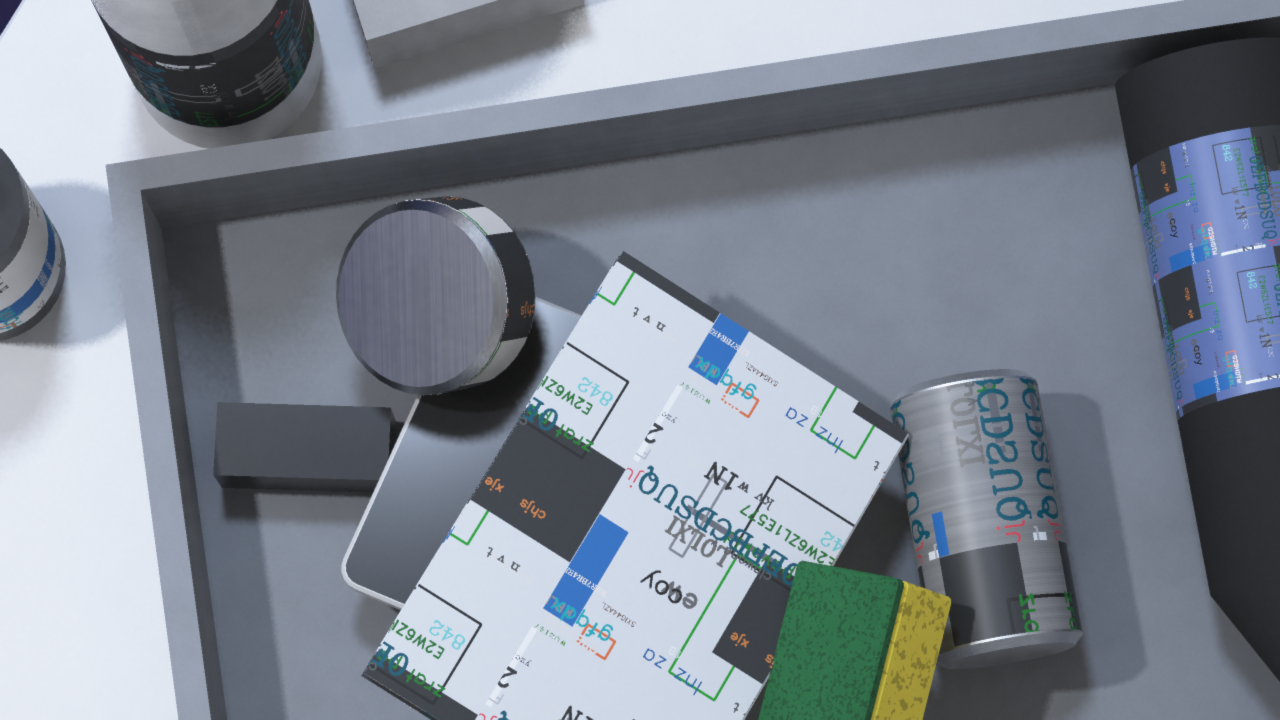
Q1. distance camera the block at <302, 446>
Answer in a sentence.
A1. The block at <302, 446> sits about 1.7 m away.

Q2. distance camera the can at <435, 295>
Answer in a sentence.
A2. The can at <435, 295> sits about 1.7 m away.

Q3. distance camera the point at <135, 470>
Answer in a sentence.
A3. The point at <135, 470> sits about 1.8 m away.

